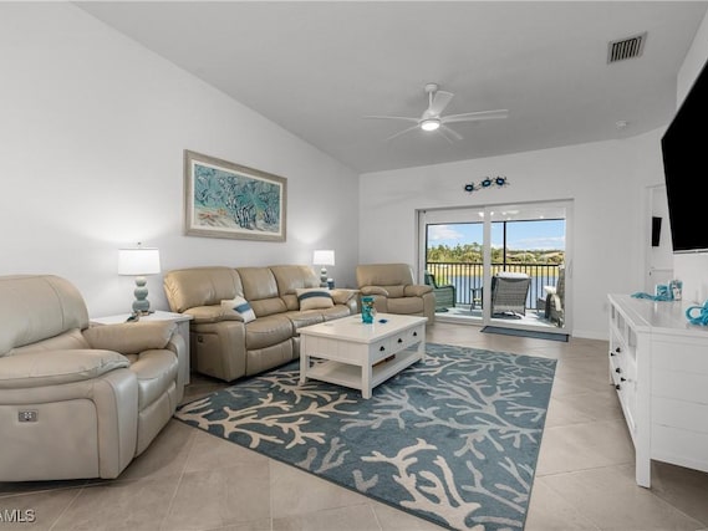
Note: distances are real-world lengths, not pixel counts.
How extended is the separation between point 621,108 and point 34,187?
17.8ft

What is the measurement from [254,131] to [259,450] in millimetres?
3634

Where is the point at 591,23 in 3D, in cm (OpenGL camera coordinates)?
(169, 173, -254)

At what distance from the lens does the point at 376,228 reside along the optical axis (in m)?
6.69

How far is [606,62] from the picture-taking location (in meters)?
3.01

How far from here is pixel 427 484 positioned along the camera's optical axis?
5.53 ft

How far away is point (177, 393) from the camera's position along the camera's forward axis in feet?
7.57

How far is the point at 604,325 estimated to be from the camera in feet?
16.1

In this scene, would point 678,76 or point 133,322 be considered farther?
point 678,76

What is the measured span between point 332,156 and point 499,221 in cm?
293

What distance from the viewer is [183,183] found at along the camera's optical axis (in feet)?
11.5

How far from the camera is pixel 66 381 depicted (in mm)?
1519

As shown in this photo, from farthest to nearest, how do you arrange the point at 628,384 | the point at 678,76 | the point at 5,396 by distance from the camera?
the point at 678,76 > the point at 628,384 > the point at 5,396

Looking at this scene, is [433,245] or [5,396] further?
[433,245]

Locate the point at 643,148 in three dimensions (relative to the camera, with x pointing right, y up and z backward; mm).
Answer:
(3691, 1492, -4548)

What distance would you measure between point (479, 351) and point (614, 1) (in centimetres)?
323

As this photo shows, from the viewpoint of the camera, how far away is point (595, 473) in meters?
1.81

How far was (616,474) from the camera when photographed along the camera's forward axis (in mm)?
1799

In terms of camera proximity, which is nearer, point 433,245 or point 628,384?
point 628,384

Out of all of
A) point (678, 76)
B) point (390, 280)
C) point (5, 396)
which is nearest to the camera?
point (5, 396)

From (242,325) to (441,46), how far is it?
2811mm

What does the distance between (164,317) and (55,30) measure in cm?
223

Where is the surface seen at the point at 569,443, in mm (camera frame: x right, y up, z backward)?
(1267, -1048, -2095)
